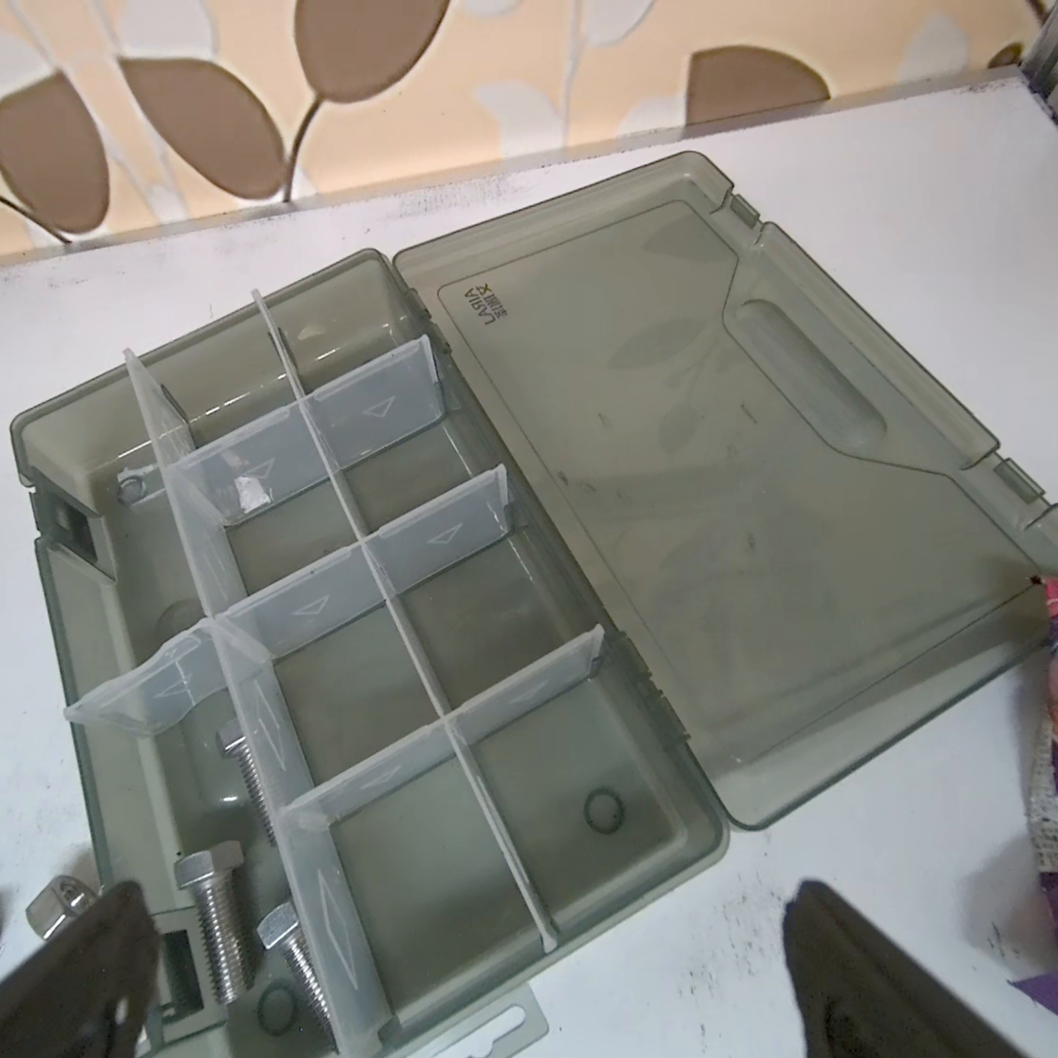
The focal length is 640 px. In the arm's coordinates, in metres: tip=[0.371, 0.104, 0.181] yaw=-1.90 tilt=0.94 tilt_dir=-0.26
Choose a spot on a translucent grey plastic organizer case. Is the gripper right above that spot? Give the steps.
Translucent grey plastic organizer case: at (719, 493)
Spot straight below the gripper: (509, 909)
Offset right in the image ≈ 0.107 m
Offset up in the image ≈ 0.164 m
Image right, in the arm's axes = (cos(yaw), sin(yaw)) = (cos(-1.90), sin(-1.90)) = (-0.323, -0.946)
Image up, in the arm's axes = (-sin(yaw), cos(yaw)) = (0.946, -0.323)
Move = offset right × image right + offset up × image up = 0.107 × (-0.323, -0.946) + 0.164 × (0.946, -0.323) = (0.121, -0.154) m
Goal = tip + move = (0.371, 0.104) + (0.121, -0.154) = (0.492, -0.050) m
Distance to move = √(0.121² + (-0.154)²) = 0.196 m
Lined up (within 0.02 m)? 0.196 ≥ 0.02, so no
